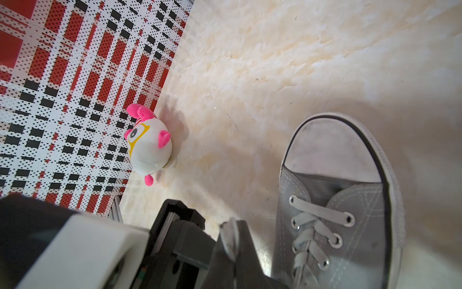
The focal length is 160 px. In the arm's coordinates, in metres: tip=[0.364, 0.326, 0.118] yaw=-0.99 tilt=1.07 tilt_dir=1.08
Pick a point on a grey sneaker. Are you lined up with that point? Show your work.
Grey sneaker: pixel (340, 233)
Going straight down, the gripper lands at: (233, 234)
Gap right in the image ≈ 0.043 m
Gap up in the image ≈ -0.001 m
Image right, in the arm's axes = (cos(yaw), sin(yaw)) = (cos(-0.99), sin(-0.99)) = (0.549, -0.836)
Image up, in the arm's axes = (-sin(yaw), cos(yaw)) = (0.836, 0.549)
Move = gap right × image right + gap up × image up = 0.043 × (0.549, -0.836) + (-0.001) × (0.836, 0.549) = (0.023, -0.036) m
New position = tip + move = (0.364, 0.326) + (0.023, -0.036) = (0.387, 0.290) m
Distance to move = √(0.023² + (-0.036)²) = 0.043 m
Lined up (within 0.02 m)? 0.043 ≥ 0.02, so no
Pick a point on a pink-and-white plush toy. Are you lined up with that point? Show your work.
Pink-and-white plush toy: pixel (148, 137)
Going straight down, the gripper lands at: (233, 234)
Gap right in the image ≈ -0.268 m
Gap up in the image ≈ 0.152 m
Image right, in the arm's axes = (cos(yaw), sin(yaw)) = (cos(-0.99), sin(-0.99)) = (0.549, -0.836)
Image up, in the arm's axes = (-sin(yaw), cos(yaw)) = (0.836, 0.549)
Move = gap right × image right + gap up × image up = -0.268 × (0.549, -0.836) + 0.152 × (0.836, 0.549) = (-0.020, 0.307) m
New position = tip + move = (0.364, 0.326) + (-0.020, 0.307) = (0.344, 0.633) m
Distance to move = √((-0.020)² + 0.307²) = 0.308 m
Lined up (within 0.02 m)? 0.308 ≥ 0.02, so no
